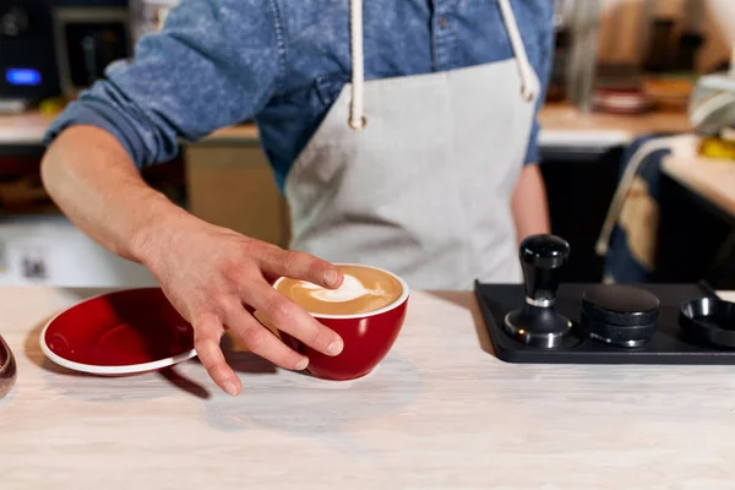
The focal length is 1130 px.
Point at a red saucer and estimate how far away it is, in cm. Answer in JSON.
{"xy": [119, 335], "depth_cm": 95.5}
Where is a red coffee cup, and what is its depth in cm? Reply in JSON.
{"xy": [355, 338], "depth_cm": 86.3}
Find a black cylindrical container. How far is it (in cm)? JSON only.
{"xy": [620, 314], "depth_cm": 94.4}
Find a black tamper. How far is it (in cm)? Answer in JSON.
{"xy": [540, 293], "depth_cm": 95.9}
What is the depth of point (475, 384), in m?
0.90
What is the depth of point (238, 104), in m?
1.17
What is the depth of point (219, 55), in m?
1.13
